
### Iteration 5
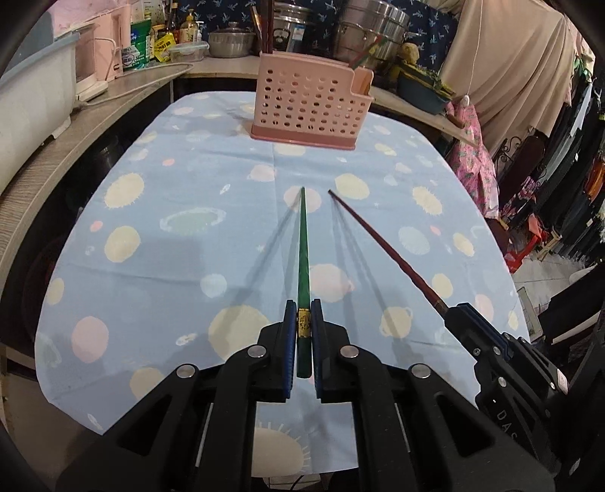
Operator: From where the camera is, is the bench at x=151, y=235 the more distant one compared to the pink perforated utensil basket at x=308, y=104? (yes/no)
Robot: No.
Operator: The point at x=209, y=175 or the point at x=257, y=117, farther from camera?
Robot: point at x=257, y=117
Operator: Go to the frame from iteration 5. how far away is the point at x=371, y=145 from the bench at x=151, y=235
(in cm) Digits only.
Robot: 40.3
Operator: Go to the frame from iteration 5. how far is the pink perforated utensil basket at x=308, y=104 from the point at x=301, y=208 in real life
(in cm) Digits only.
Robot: 17.7

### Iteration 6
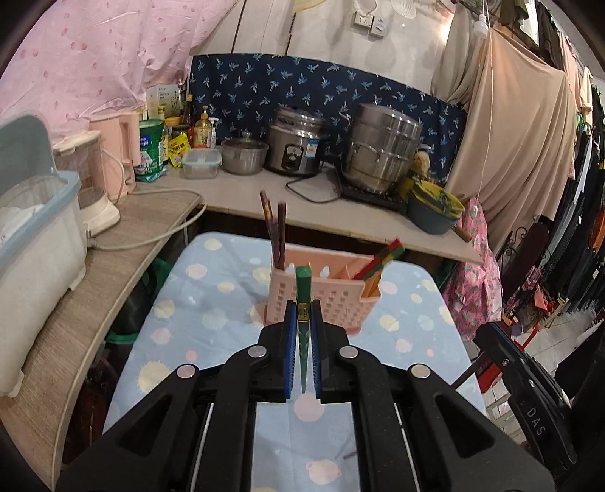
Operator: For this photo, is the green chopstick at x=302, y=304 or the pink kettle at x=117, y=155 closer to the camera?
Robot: green chopstick
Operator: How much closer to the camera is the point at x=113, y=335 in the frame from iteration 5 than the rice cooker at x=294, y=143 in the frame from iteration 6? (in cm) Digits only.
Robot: 67.0

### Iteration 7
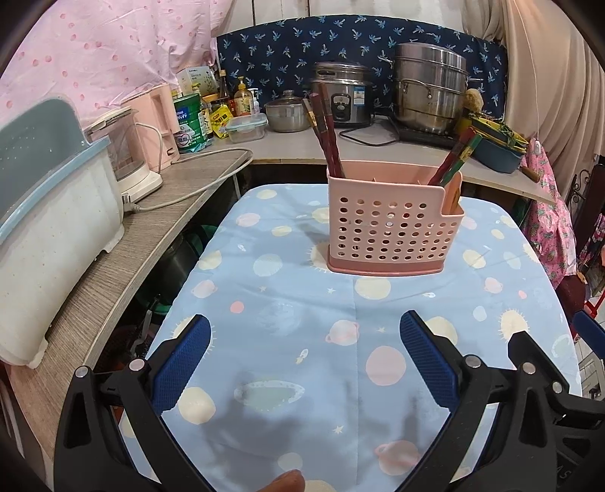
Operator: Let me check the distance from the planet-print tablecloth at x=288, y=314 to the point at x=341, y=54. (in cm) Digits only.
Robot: 107.9
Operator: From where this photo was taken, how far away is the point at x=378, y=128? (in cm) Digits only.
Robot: 80.0
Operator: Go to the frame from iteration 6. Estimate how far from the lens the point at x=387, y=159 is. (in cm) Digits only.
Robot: 73.8
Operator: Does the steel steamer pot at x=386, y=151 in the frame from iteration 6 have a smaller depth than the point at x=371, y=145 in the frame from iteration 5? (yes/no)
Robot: No.
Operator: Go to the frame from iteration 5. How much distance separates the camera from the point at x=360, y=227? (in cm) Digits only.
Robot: 27.2
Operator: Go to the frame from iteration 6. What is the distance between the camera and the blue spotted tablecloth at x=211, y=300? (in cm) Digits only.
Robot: 41.6
